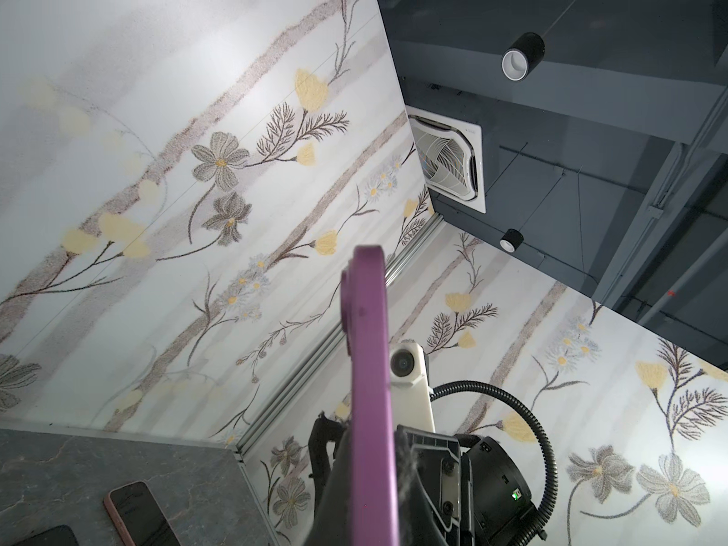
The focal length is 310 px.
the point at (725, 94)-the point at (361, 154) closer to camera: The point at (361, 154)
the point at (583, 305) camera distance: 0.789 m
proximity winner the point at (21, 22) vs the point at (637, 484): The point at (21, 22)
dist the point at (361, 154) to the point at (725, 94): 1.905 m
measured depth of the point at (326, 222): 0.795 m
